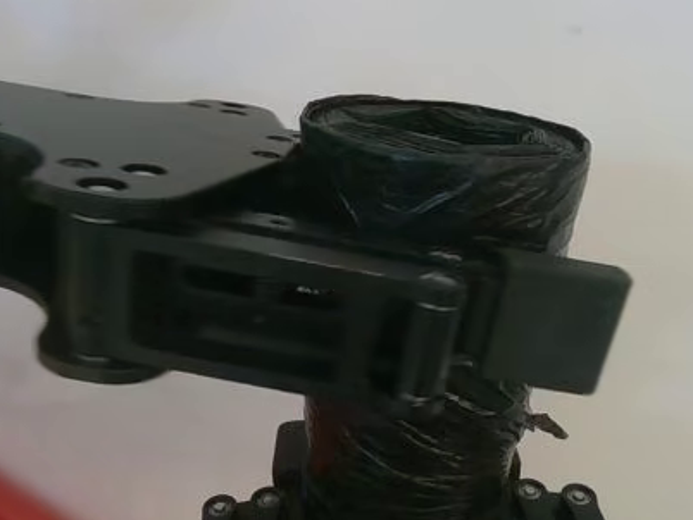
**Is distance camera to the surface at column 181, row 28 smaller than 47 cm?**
Yep

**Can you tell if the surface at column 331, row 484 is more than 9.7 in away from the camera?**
Nope

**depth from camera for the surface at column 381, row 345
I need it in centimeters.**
Approx. 9.3 cm

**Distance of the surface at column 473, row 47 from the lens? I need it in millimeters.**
Approx. 249 mm

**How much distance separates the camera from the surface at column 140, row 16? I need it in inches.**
Approx. 11.6 in

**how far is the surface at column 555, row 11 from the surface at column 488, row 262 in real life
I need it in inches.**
Approx. 6.7 in

